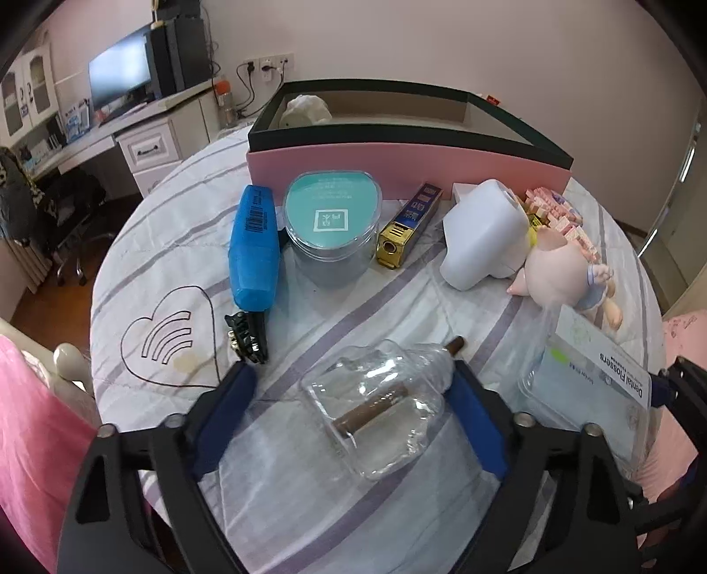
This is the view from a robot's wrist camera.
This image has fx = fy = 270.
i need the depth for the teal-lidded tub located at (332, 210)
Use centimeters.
~13.1 centimeters
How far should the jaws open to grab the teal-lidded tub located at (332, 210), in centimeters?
~4.3 centimeters
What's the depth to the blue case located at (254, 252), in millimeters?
~120 millimeters
